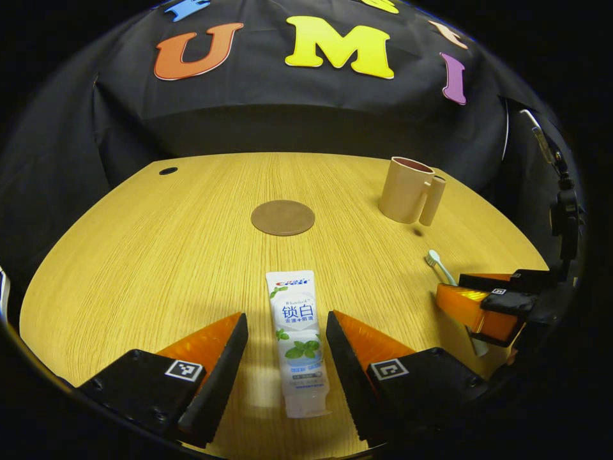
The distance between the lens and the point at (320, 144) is 57.4 centimetres.
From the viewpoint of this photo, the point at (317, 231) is 26.0 centimetres away.
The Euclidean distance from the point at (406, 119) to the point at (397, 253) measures 59.6 centimetres.
